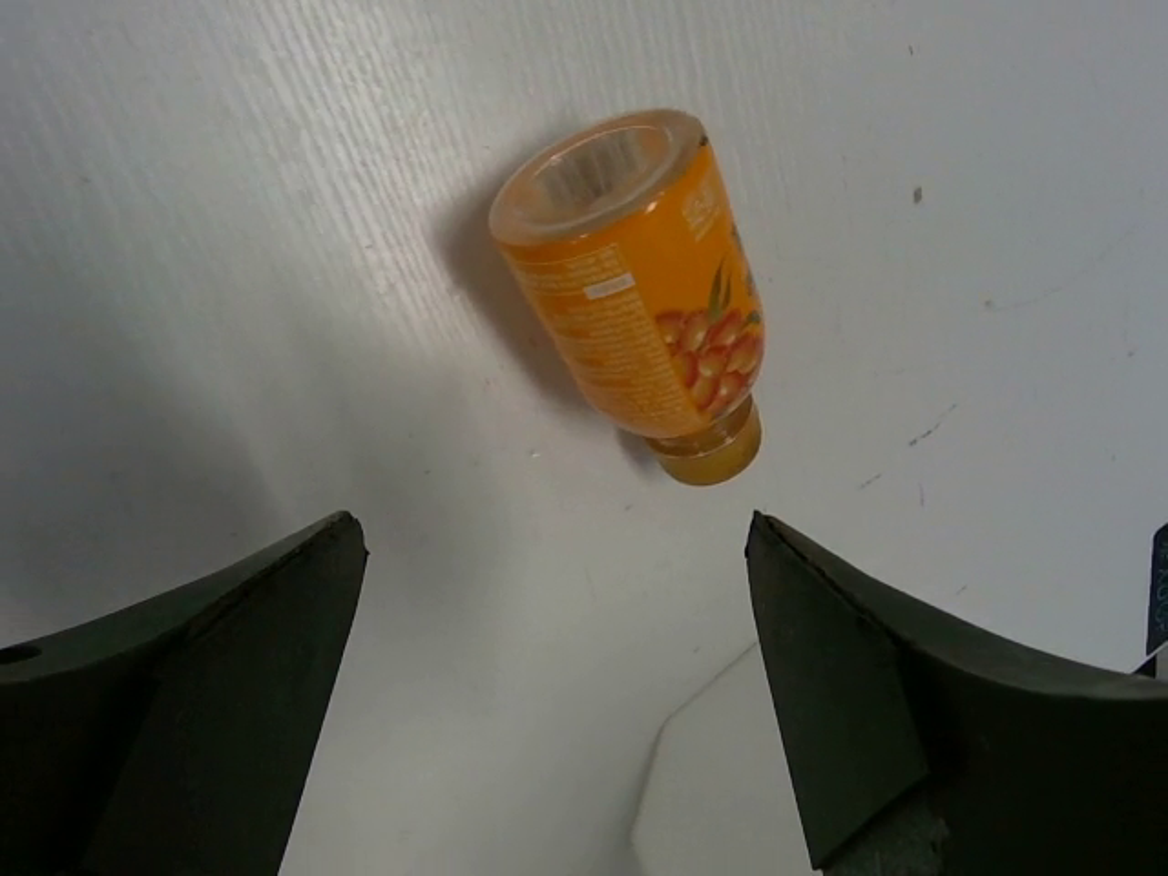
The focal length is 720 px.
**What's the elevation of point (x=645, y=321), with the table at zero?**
0.065 m

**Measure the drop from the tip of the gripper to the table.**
0.101 m

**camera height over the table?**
0.228 m

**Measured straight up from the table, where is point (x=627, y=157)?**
0.044 m

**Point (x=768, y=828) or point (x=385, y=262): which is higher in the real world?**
point (x=768, y=828)

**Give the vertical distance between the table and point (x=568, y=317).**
0.052 m

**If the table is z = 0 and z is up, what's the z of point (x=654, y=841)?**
0.018 m

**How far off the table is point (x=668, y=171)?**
0.068 m

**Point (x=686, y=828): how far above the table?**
0.035 m

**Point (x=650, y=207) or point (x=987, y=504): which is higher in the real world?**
point (x=650, y=207)

